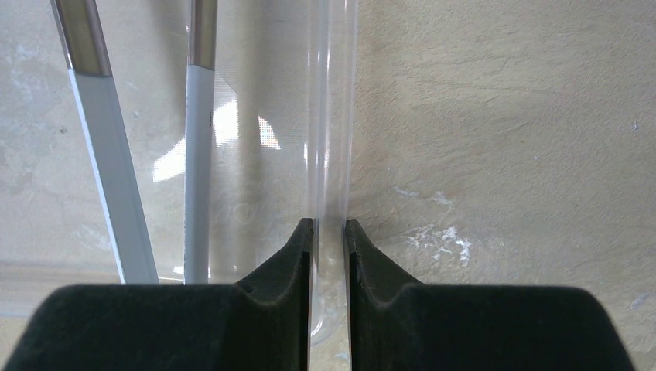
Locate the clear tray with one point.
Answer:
(333,117)

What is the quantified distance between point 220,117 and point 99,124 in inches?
1.91

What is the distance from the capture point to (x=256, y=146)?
0.153 metres

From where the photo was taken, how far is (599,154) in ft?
0.467

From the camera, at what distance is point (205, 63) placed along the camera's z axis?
0.455 ft

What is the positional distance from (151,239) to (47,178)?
0.196 feet

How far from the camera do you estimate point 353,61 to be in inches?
5.53

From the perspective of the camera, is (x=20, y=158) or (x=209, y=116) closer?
(x=209, y=116)

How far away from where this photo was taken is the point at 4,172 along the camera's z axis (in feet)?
0.548

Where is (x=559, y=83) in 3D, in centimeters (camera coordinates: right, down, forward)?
(9.3, -4.4, 13.7)

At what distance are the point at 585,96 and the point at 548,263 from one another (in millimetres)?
77

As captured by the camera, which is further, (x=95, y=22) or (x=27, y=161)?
(x=27, y=161)

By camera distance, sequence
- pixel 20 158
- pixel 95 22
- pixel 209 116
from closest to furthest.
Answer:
pixel 95 22 → pixel 209 116 → pixel 20 158

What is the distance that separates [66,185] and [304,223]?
128 millimetres

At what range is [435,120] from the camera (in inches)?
5.68

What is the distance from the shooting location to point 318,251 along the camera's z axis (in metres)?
0.163

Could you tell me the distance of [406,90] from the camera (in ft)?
0.466

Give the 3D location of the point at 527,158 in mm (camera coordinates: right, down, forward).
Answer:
(85, -14, 145)
